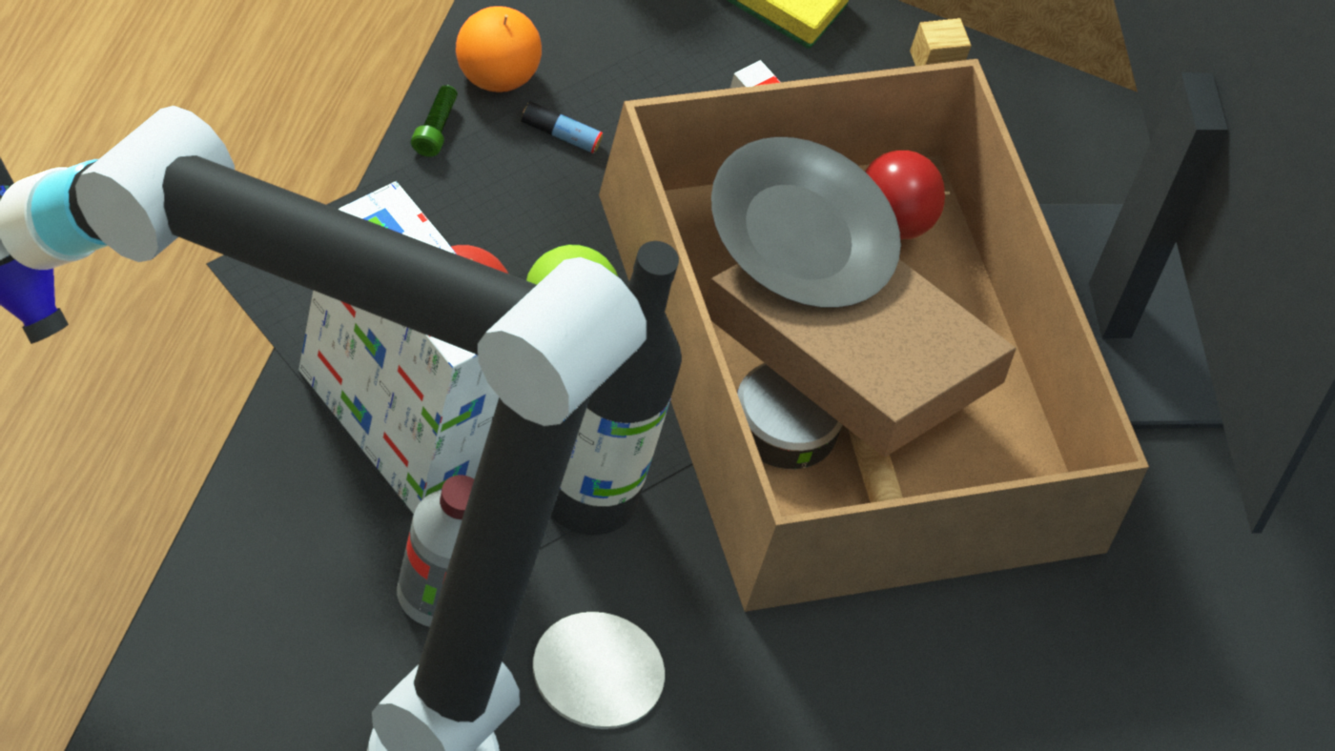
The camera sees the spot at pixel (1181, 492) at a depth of 3.21m.
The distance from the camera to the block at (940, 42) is 3.39m.
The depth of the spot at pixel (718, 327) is 3.22m.
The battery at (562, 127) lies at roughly 3.29m from the camera.
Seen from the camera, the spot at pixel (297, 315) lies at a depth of 3.16m.
